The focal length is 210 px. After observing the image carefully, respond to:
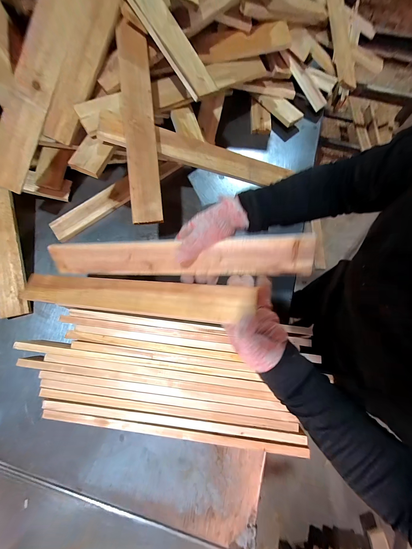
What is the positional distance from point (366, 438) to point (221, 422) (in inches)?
9.00

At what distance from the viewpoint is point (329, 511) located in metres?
0.99

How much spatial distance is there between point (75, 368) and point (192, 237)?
0.34 m

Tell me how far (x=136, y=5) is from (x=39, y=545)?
3.361ft

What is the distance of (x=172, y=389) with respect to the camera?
39.8cm

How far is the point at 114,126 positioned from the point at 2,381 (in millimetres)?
589

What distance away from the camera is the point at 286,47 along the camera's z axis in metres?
0.56

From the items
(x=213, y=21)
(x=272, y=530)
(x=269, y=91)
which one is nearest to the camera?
(x=213, y=21)

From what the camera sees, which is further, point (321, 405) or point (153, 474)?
point (153, 474)

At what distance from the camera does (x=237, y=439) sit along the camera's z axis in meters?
0.38

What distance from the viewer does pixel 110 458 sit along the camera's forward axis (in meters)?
0.42

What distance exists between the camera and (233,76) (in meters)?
0.55

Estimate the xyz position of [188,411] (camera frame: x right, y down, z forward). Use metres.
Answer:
(-0.033, 0.255, 0.390)

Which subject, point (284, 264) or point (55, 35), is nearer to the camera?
point (284, 264)

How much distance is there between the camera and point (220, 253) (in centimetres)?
33.9

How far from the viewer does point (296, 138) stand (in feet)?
2.07

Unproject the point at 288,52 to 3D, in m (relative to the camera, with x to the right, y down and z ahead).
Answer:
(0.228, -0.612, 0.578)

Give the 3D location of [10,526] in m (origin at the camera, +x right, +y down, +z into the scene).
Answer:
(-0.362, 0.467, 0.389)

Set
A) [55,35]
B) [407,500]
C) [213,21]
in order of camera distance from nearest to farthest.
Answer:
[407,500]
[55,35]
[213,21]

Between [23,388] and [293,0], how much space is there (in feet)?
3.96

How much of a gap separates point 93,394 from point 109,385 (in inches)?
1.27

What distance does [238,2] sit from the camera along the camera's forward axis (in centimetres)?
46.4

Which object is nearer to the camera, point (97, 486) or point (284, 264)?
point (284, 264)
